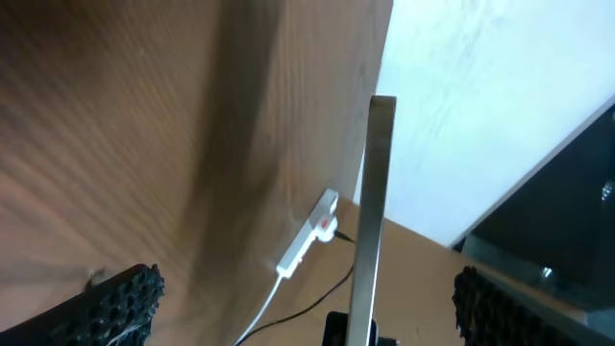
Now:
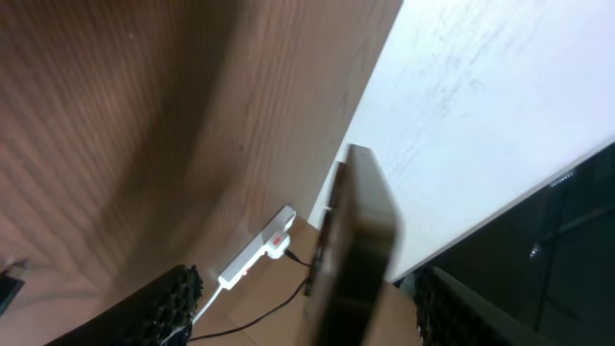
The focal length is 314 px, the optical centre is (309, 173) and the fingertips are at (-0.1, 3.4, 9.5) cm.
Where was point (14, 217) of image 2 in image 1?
[84, 232]
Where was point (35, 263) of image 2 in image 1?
[110, 271]
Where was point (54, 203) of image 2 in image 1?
[113, 216]
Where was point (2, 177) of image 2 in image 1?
[67, 199]
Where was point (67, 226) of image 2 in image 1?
[129, 235]
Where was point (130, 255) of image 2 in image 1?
[194, 259]
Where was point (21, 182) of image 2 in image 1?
[83, 202]
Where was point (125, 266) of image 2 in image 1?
[190, 268]
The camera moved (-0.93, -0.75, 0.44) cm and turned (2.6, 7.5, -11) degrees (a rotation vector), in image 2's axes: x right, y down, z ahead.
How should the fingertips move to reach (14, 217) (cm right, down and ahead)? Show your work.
Match in image 1: (84, 232)
Lens distortion: small
Without the rotation = (84, 232) rotated by (-2.6, -7.5, 11) degrees = (3, 201)
Disparity in y = 201 - 217 = -16 px
Pixels from centre = 201 - 173 = 28 px
Depth = (focal length * move down - pixels from centre * move ahead) / disparity = (314 * (-0.75) - 28 * 0.44) / (-16) = (-235.5 - 12.32) / (-16) = -247.82 / (-16) = 15.5 cm
Right of the camera ~ -14.8 cm
Down from the camera ~ 2.2 cm
Offset = (right, down, depth) - fingertips = (-14.8, 2.2, 15.5) - (-0.1, 3.4, 9.5) = (-14.7, -1.2, 6.0) cm
If I closed now, would that point be between the fingertips? no
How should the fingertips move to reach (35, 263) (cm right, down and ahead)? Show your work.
Match in image 1: (110, 271)
Lens distortion: small
Without the rotation = (110, 271) rotated by (-2.6, -7.5, 11) degrees = (24, 249)
Disparity in y = 249 - 263 = -14 px
Pixels from centre = 249 - 173 = 76 px
Depth = (focal length * move down - pixels from centre * move ahead) / disparity = (314 * (-0.75) - 76 * 0.44) / (-14) = (-235.5 - 33.44) / (-14) = -268.94 / (-14) = 19.2 cm
Right of the camera ~ -17.1 cm
Down from the camera ~ 5.6 cm
Offset = (right, down, depth) - fingertips = (-17.1, 5.6, 19.2) - (-0.1, 3.4, 9.5) = (-17.0, 2.2, 9.7) cm
If I closed now, would that point be between the fingertips? no
